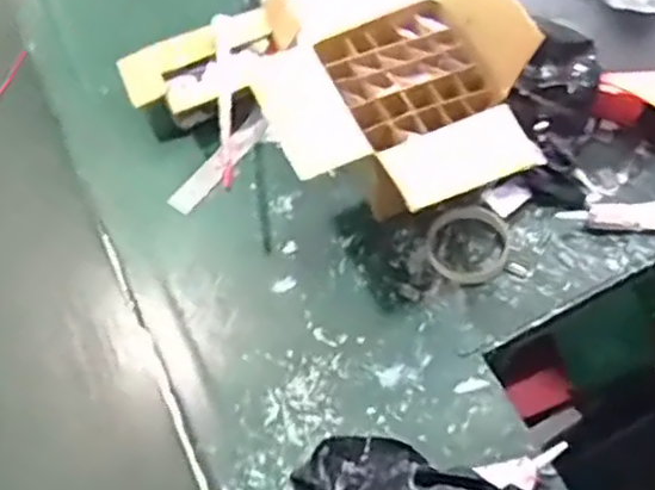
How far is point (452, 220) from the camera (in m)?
0.82
